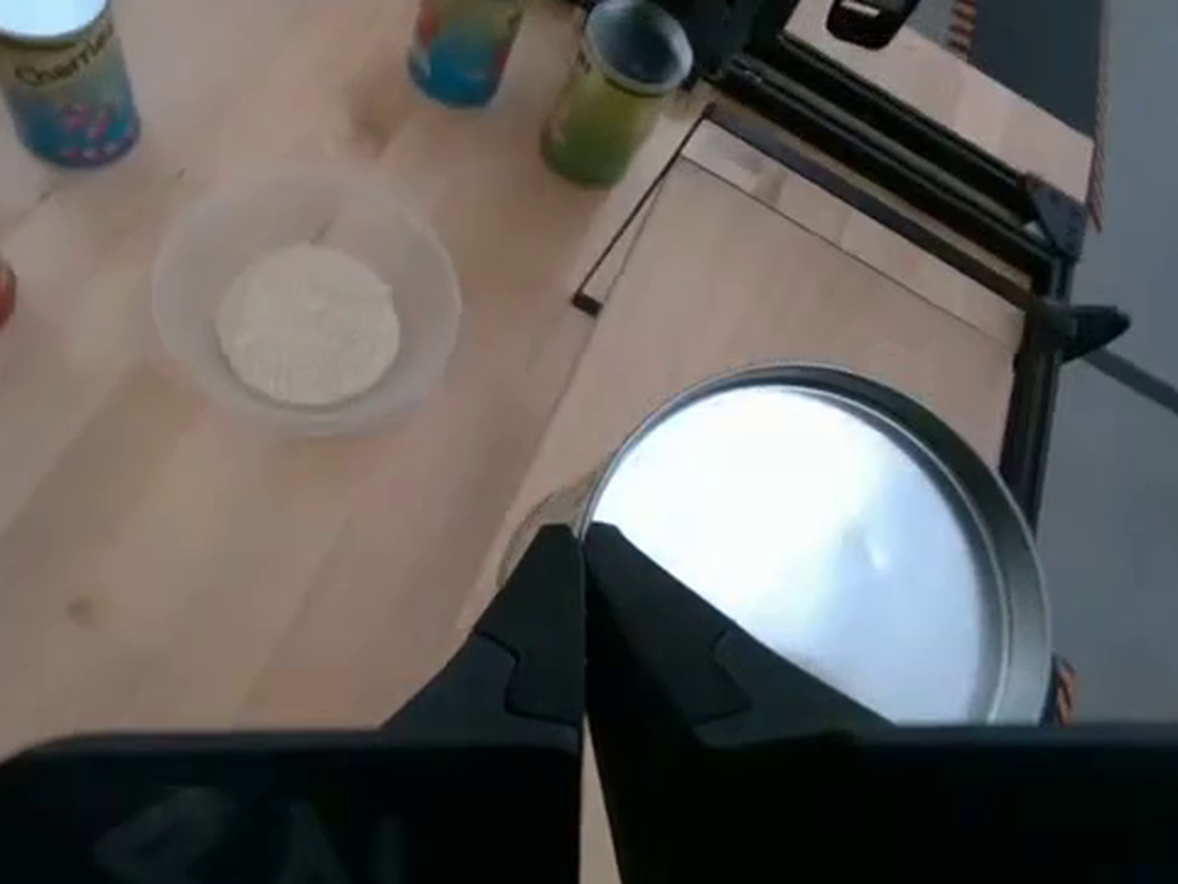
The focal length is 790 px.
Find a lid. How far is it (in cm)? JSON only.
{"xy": [796, 489], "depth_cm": 13.7}
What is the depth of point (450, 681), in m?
0.06
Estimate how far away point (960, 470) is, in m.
0.14
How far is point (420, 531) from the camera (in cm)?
43.6
